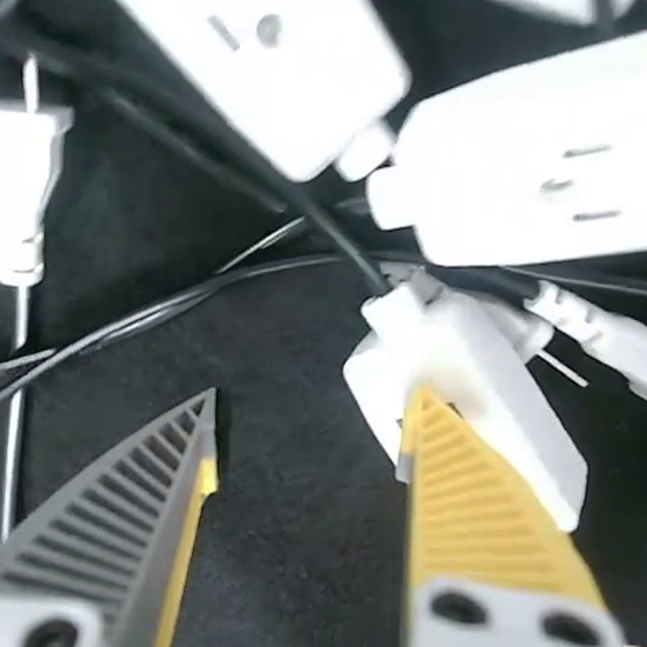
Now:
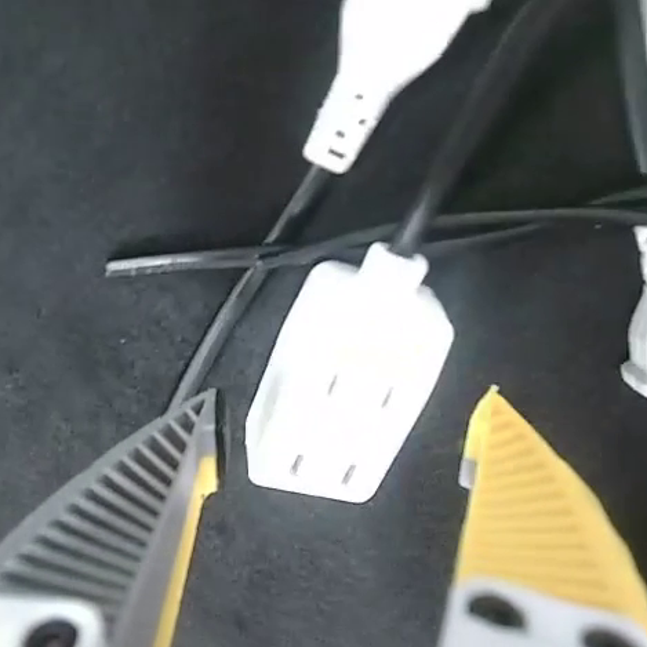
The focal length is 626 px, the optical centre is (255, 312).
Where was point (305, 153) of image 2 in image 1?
[0, 280]
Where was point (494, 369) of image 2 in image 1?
[259, 404]
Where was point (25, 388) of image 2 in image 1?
out of view
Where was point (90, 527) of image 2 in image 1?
on the gripper
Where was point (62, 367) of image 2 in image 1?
out of view
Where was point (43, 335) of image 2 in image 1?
out of view
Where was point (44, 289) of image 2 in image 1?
out of view
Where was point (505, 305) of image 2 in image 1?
[238, 348]
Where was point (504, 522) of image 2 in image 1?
on the gripper
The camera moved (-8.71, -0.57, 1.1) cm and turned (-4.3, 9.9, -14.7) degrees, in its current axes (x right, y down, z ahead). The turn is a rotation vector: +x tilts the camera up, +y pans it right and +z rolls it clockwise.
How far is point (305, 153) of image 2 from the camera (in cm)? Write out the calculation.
Same point in image 1: (0, 280)
Lens distortion: small
Without the rotation = (0, 280) rotated by (4.3, -9.9, 14.7) degrees = (-114, 143)
Shift in x = -114 - 305 = -419 px
Pixels from centre = -114 - 255 = -369 px
Depth = (focal length * move right - pixels from centre * move ahead) / shift = (626 * (-8.71) - (-369) * 1.1) / (-419) = (-5452.46 - (-405.9)) / (-419) = -5046.56 / (-419) = 12.0 cm
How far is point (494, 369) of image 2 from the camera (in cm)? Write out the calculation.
Same point in image 1: (259, 404)
Lens distortion: small
Without the rotation = (259, 404) rotated by (4.3, -9.9, 14.7) degrees = (134, 342)
Shift in x = 134 - 494 = -360 px
Pixels from centre = 134 - 255 = -121 px
Depth = (focal length * move right - pixels from centre * move ahead) / shift = (626 * (-8.71) - (-121) * 1.1) / (-360) = (-5452.46 - (-133.1)) / (-360) = -5319.36 / (-360) = 14.8 cm
